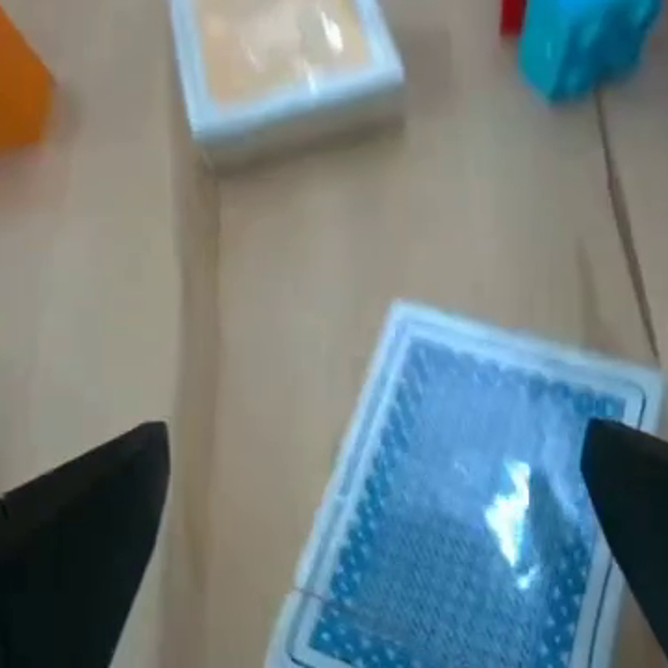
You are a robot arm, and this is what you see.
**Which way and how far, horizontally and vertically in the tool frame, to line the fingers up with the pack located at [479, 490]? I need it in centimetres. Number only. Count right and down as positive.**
[+2.7, +2.9]

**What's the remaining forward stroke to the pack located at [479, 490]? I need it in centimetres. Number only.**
2.8

